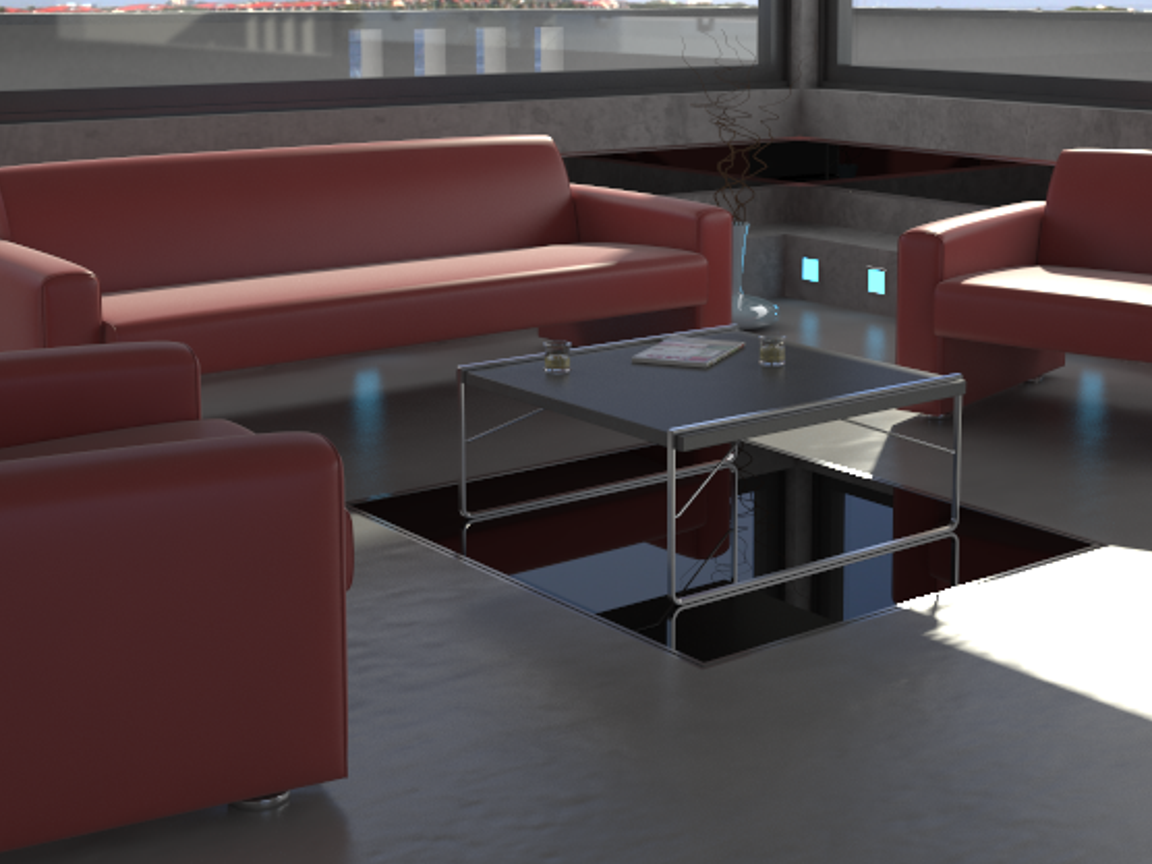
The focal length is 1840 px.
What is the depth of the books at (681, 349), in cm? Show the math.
Opposite edges: (632, 361), (744, 342)
True size ≈ 32.8 cm
Apparent size = √((744 - 632)² + (361 - 342)²) = 114 px
Distance = focal length × true size / apparent size = 1840 × 32.8 / 114 = 529.4 cm
